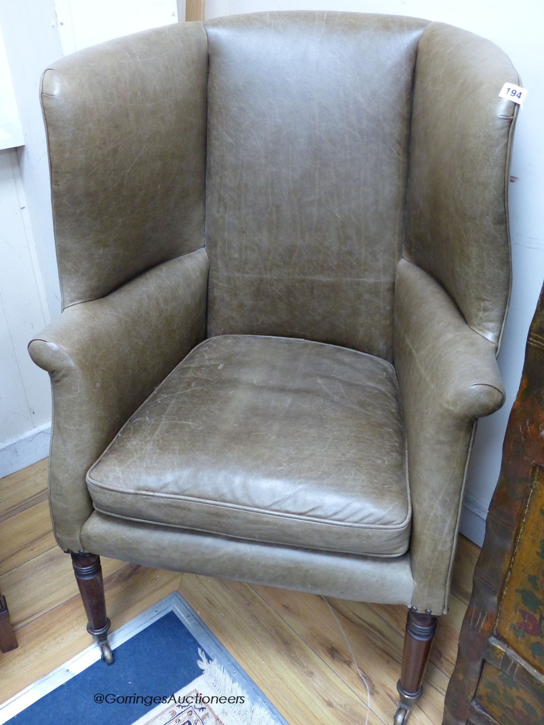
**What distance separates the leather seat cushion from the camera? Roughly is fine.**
Maybe 6 feet.

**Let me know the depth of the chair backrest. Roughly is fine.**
I'd estimate 6 feet.

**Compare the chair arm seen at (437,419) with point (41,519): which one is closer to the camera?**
Closer: the chair arm seen at (437,419)

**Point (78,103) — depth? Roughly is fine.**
Somewhere near 5 feet.

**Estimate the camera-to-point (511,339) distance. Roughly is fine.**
6 feet.

